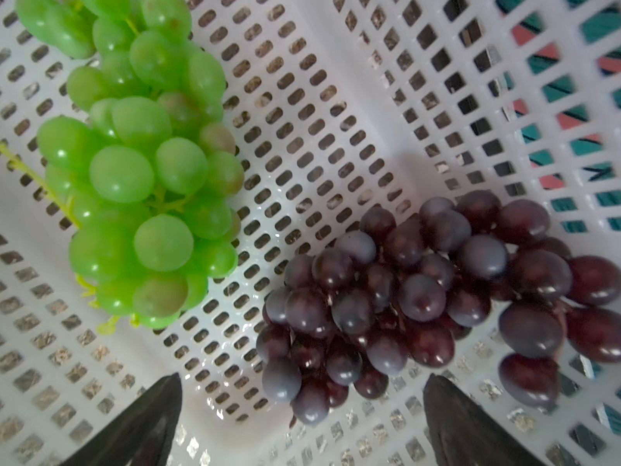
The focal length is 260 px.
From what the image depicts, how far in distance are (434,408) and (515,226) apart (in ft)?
0.26

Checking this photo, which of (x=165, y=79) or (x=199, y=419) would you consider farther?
(x=199, y=419)

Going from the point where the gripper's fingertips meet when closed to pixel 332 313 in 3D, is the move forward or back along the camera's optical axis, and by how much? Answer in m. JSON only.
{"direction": "forward", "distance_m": 0.024}

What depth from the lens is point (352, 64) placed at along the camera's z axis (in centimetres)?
14.7

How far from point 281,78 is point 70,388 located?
6.90 inches

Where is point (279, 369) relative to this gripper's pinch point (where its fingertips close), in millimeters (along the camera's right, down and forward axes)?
(-11, 6, 25)

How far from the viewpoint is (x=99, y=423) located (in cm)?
11.2

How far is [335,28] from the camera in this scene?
14.2cm

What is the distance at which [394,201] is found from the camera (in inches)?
6.45

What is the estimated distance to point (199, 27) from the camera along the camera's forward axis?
5.51 inches

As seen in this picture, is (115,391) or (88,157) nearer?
(88,157)

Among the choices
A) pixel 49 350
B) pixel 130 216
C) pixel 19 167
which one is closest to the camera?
pixel 130 216

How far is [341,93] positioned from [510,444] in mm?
156

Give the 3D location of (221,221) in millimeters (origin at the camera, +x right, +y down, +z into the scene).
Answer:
(-38, -4, 110)

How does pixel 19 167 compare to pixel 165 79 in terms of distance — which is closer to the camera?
pixel 165 79

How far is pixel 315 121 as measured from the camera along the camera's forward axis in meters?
0.15

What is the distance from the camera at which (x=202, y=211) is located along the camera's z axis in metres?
0.10

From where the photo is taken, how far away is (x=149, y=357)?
14.2cm

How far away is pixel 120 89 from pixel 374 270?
0.13 metres

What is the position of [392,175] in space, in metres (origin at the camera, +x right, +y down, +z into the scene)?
(0.050, -0.032, 0.162)

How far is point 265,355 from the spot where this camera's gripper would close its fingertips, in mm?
41

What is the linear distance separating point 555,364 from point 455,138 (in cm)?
10.1

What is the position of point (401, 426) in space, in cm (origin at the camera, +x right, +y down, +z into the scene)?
(4.7, 9.4, 13.6)

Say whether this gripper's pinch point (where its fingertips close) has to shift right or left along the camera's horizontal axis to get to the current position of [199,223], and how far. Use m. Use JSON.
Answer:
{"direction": "left", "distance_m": 0.042}

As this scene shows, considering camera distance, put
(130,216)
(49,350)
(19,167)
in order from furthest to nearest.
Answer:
(19,167), (49,350), (130,216)

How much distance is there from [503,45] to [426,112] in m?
0.04

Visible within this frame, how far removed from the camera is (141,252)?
8.4 centimetres
